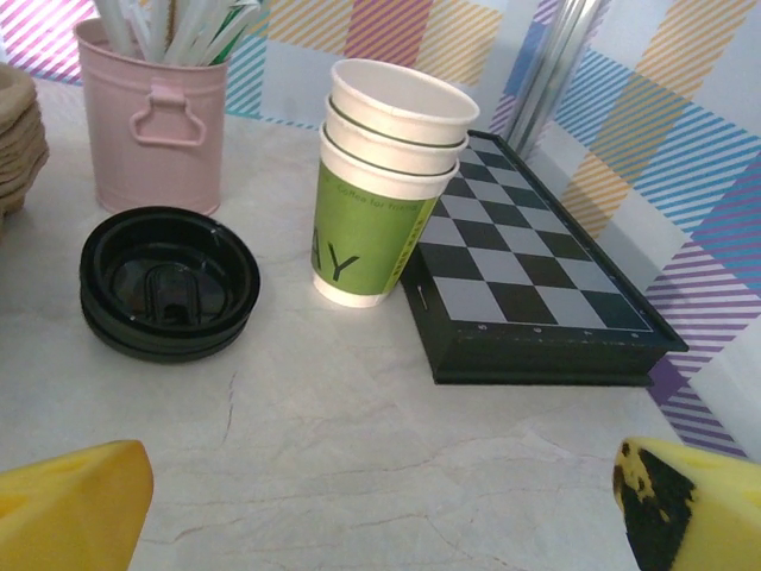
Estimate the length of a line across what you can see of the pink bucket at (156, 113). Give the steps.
True size ≈ 8.6 cm
Opposite edges: (87, 115), (222, 117)
Size in pixels = √((222 − 87)² + (117 − 115)²) = 135 px
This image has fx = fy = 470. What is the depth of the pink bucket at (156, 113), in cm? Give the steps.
Depth = focal length × true size / size in pixels = 470 × 8.6 / 135 = 29.9 cm
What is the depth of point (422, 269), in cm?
32.7
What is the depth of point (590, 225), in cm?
51.6
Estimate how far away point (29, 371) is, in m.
0.230
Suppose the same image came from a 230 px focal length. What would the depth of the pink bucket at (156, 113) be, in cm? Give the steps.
Depth = focal length × true size / size in pixels = 230 × 8.6 / 135 = 14.7 cm
